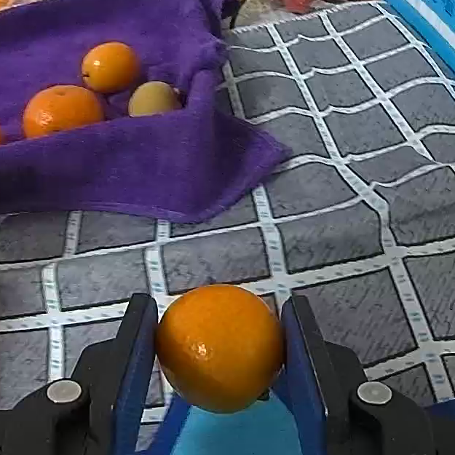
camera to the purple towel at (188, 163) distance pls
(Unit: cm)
18.6 cm from the camera.
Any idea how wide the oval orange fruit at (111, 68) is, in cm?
Approximately 3.5 cm.
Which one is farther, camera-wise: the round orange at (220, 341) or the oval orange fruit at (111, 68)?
The more distant is the oval orange fruit.
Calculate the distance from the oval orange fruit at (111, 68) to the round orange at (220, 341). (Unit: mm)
Best guess: 195 mm.
